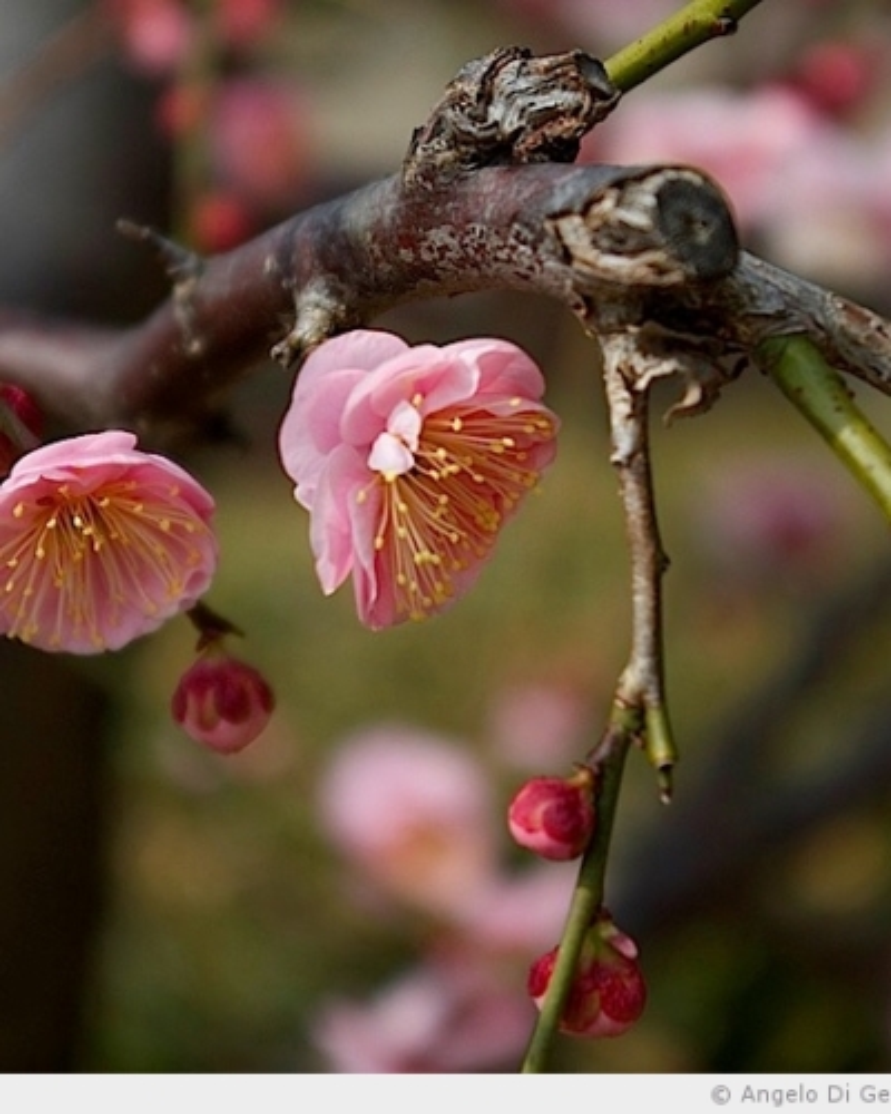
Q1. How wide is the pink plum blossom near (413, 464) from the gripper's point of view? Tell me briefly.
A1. My estimate is 0.026 meters.

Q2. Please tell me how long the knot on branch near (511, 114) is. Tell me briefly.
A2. Best guess, 0.019 meters.

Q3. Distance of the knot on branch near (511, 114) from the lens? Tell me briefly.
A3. Around 0.245 meters.

